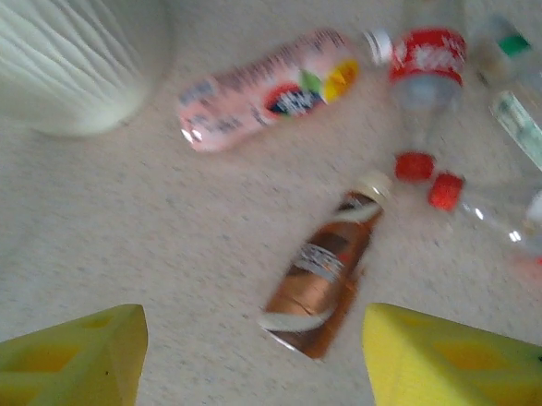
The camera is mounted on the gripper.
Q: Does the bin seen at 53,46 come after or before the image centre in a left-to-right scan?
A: before
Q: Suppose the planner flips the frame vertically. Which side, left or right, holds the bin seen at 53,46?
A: left
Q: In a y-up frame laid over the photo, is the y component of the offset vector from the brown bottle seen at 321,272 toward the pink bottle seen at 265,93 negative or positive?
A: positive
